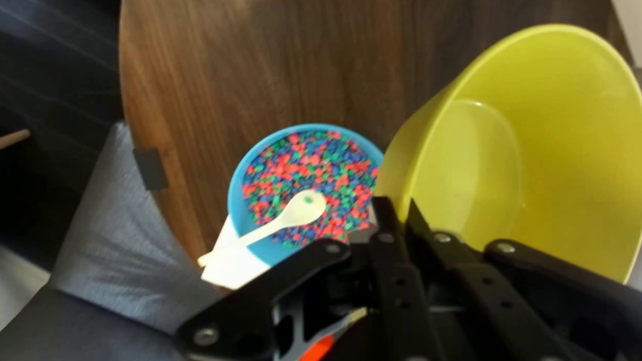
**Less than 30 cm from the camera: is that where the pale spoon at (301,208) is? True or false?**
false

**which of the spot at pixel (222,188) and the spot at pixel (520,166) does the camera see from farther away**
I'd go with the spot at pixel (222,188).

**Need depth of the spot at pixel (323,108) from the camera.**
I'd estimate 42.0 cm.

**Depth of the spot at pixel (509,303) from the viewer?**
Its depth is about 8.8 cm.

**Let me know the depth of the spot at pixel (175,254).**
Depth: 122.7 cm.

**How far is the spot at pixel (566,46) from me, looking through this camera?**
That's 17.6 cm.

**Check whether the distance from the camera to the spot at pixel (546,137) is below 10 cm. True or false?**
false

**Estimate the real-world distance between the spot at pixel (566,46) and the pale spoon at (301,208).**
roughly 29.3 cm

